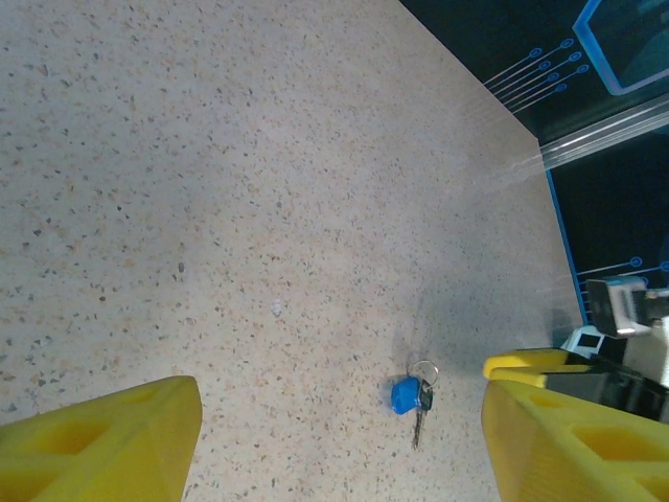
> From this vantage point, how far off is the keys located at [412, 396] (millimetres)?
303 millimetres.
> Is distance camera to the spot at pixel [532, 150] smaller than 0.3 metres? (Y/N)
N.
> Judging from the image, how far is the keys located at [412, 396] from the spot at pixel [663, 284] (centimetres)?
61.8 centimetres.
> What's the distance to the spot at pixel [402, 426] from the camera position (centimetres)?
30.0 centimetres.
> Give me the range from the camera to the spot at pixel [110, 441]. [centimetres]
6.4 centimetres.
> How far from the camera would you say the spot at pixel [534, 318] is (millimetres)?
538 millimetres.
